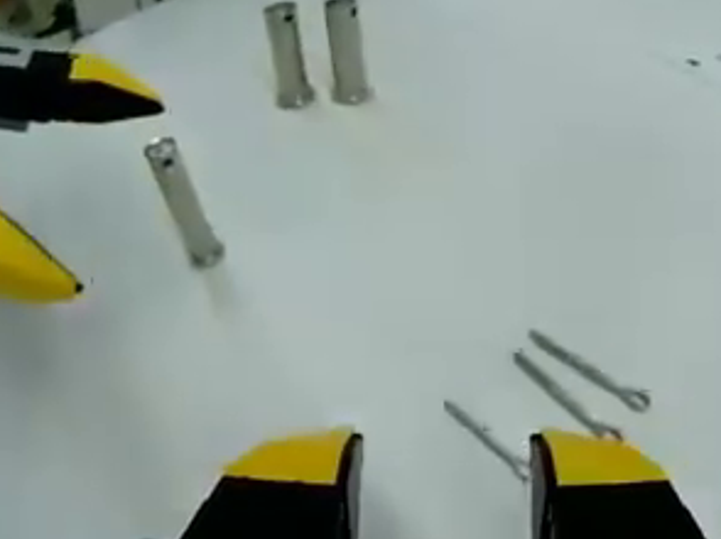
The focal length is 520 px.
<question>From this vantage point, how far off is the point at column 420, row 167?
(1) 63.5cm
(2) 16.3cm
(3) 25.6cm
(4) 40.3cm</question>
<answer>(3) 25.6cm</answer>
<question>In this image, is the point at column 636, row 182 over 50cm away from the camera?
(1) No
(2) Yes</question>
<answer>(1) No</answer>
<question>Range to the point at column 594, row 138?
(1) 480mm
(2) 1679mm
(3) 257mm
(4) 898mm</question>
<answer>(3) 257mm</answer>
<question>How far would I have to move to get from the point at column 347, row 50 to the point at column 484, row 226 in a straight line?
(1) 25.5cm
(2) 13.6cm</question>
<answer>(2) 13.6cm</answer>
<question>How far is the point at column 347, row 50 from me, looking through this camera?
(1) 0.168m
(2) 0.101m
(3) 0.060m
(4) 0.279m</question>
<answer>(4) 0.279m</answer>
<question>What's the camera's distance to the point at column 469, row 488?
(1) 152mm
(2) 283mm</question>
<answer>(1) 152mm</answer>
